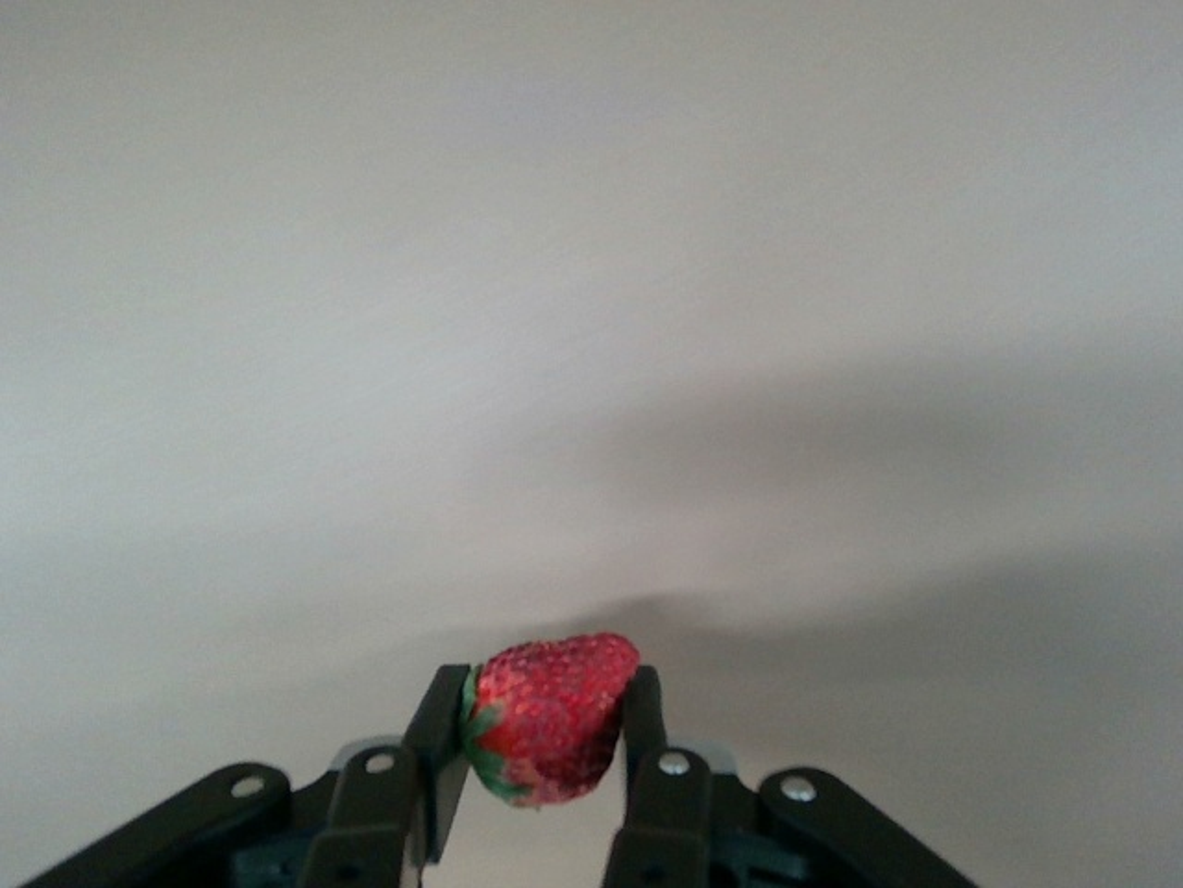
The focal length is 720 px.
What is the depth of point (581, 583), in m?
0.194
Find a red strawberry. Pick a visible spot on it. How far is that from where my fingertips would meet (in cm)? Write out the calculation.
Where the fingertips would meet: pixel (549, 707), depth ≈ 16.4 cm
Red strawberry: pixel (540, 720), depth ≈ 12.9 cm
Ahead = object depth - fingertip depth = 12.9 - 16.4 = -3.5 cm
Right of the fingertips ≈ 0.1 cm
Down from the fingertips ≈ -1.0 cm
Distance = √(ahead² + right² + down²) = √((-3.5)² + 0.1² + (-1.0)²) = 3.6 cm
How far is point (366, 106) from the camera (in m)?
0.191
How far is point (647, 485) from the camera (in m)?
0.190
